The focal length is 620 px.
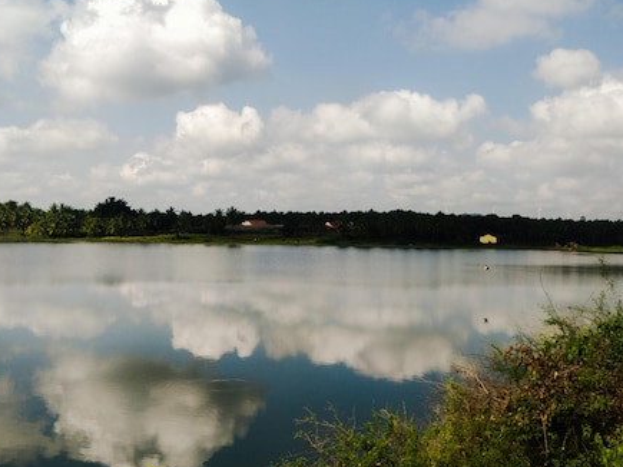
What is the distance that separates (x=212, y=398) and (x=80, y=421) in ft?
16.1

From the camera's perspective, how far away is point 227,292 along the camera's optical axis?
60.8 meters

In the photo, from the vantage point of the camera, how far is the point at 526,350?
14863 mm

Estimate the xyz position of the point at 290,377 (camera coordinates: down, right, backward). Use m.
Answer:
(6.65, -0.96, -28.66)

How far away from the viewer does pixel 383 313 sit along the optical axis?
48858 mm

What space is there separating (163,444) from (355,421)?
6454 mm

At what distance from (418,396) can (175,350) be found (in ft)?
50.7

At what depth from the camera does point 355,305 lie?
53147 millimetres

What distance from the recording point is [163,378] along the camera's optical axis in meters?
28.3

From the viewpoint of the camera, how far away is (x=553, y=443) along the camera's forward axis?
548 inches

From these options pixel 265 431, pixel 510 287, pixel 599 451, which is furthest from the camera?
pixel 510 287

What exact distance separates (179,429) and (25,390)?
8997 mm

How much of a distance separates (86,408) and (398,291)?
143ft

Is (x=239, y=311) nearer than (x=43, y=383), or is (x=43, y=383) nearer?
(x=43, y=383)

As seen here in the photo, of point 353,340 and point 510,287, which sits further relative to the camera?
point 510,287

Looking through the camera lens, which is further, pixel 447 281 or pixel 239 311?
pixel 447 281

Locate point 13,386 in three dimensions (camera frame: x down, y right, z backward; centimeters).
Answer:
(650, -1263, -2741)

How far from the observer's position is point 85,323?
4377cm

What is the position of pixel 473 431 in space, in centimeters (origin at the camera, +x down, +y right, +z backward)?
(463, 378, -1415)

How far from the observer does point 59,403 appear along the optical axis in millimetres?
24859

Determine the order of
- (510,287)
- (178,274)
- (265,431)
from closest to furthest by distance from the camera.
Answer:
1. (265,431)
2. (510,287)
3. (178,274)

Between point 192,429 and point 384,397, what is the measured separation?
774cm

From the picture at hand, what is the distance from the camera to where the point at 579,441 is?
13929mm
